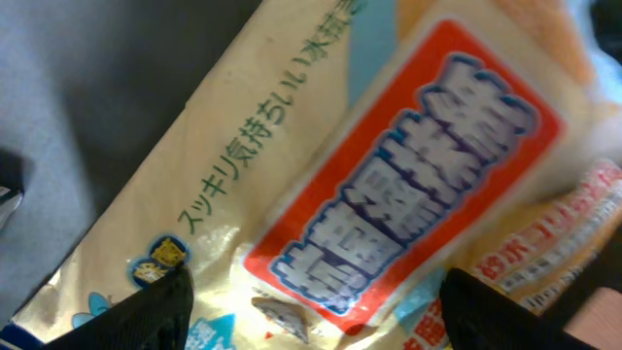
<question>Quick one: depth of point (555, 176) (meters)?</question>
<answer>0.082 m.</answer>
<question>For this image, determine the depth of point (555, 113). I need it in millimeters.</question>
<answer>79 mm.</answer>
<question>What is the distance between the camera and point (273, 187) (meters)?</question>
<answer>0.086 m.</answer>
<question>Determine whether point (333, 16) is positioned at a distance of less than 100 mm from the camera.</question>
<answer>Yes.</answer>
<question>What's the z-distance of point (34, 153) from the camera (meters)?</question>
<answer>0.090 m.</answer>
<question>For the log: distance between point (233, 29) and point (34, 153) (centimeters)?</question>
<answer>6.7 cm.</answer>
